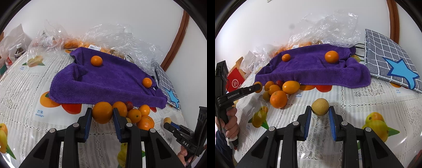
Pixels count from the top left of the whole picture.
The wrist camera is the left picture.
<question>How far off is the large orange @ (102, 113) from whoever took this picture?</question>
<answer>Roughly 0.108 m.</answer>
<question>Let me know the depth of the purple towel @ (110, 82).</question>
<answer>0.221 m.</answer>
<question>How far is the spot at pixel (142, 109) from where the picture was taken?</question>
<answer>That's 0.168 m.</answer>
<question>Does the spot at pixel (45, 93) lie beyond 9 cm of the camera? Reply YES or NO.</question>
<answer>YES</answer>
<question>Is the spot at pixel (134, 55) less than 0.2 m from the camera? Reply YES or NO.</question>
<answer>NO</answer>
